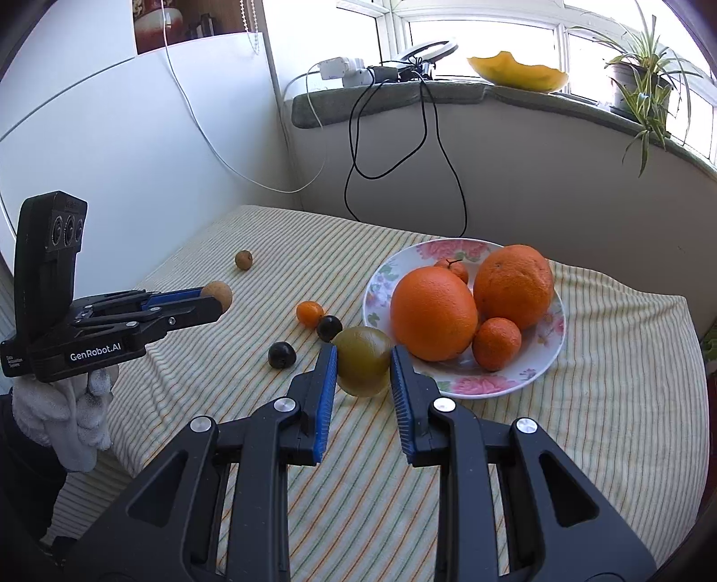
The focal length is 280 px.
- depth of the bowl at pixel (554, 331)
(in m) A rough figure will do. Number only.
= 0.18
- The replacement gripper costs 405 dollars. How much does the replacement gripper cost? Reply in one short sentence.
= The replacement gripper costs 405 dollars.
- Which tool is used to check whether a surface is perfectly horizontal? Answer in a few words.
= A spirit level
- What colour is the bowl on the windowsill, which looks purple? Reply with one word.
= Yellow
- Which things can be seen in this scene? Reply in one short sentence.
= There are orange fruits on a floral plate, small round items on a striped cloth, grippers, cables, a bowl and a potted plant.
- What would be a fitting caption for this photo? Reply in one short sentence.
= A gripper holds a round fruit above a striped tablecloth beside a plate of oranges.
